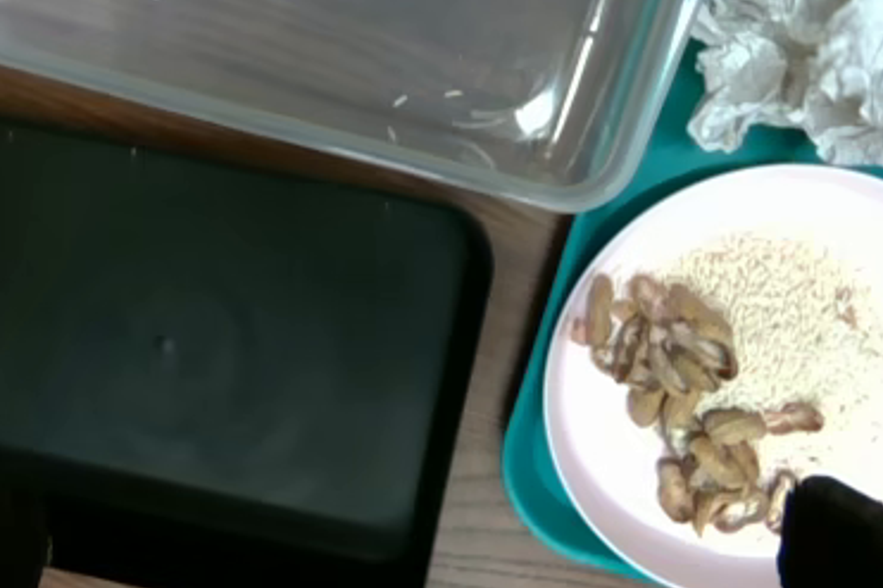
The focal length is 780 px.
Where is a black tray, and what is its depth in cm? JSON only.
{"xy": [146, 329], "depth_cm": 34.6}
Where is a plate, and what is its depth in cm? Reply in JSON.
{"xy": [824, 205], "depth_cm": 30.3}
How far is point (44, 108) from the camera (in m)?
0.333
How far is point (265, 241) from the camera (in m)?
0.336
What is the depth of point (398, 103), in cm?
32.1
